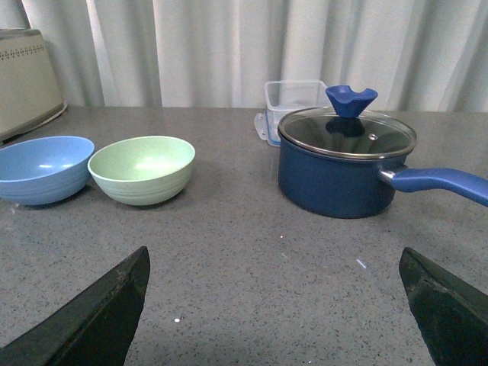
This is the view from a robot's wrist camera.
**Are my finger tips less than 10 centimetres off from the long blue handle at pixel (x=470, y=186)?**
No

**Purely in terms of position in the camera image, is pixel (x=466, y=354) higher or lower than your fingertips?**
Lower

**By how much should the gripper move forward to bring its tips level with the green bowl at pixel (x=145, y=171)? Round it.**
About 32 centimetres

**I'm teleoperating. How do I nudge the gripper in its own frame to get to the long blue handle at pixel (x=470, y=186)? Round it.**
Right by 18 centimetres, down by 6 centimetres, forward by 15 centimetres

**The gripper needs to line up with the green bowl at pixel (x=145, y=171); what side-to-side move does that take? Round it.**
Left by 16 centimetres

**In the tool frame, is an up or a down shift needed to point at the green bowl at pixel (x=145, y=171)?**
Down

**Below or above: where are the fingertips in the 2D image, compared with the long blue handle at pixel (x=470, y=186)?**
Below

